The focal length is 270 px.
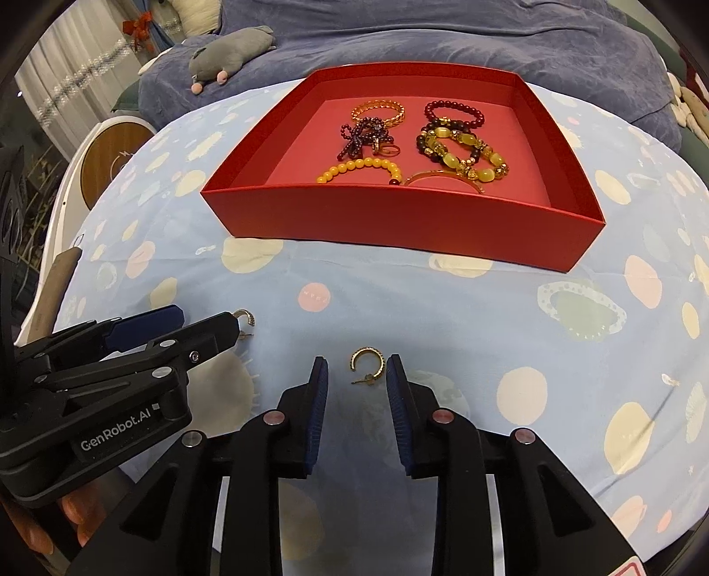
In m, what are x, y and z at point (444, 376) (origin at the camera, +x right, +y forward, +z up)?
(0.044, 0.127, -0.039)

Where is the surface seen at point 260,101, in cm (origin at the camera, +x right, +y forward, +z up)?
(-15.7, 34.9, 32.6)

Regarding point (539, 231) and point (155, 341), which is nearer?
point (155, 341)

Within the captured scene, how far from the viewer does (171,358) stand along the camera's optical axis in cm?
8.5

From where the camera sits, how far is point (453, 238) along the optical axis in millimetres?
142

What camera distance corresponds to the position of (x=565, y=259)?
0.13m

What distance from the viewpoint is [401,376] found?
10.0 cm

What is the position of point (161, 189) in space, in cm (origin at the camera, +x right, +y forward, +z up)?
(-25.8, 27.8, 14.5)

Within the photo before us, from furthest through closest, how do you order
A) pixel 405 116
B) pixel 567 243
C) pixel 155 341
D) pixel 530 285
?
pixel 405 116
pixel 530 285
pixel 567 243
pixel 155 341

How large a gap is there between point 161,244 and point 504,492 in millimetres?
307

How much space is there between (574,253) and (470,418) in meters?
0.11

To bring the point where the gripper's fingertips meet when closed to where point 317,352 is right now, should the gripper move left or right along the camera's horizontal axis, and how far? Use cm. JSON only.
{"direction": "left", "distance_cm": 2.2}

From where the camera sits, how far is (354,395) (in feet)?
0.43

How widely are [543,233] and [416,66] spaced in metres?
0.25

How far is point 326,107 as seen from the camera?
0.28 meters

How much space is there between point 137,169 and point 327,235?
496 mm

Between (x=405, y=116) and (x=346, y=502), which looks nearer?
(x=346, y=502)

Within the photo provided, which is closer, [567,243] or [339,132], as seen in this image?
[567,243]

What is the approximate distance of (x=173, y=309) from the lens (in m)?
0.15

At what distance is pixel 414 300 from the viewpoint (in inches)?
5.82

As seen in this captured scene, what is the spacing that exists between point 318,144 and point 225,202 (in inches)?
4.97

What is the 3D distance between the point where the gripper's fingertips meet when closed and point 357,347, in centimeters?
1.7

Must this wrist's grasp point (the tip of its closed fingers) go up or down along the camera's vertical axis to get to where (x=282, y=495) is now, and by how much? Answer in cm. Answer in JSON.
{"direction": "down", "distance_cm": 6.5}

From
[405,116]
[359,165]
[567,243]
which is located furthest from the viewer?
[405,116]

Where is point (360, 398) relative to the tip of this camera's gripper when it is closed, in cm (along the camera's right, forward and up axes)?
(0.1, 0.1, -1.3)

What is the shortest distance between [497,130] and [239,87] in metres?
0.96

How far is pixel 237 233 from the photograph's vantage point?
188 mm
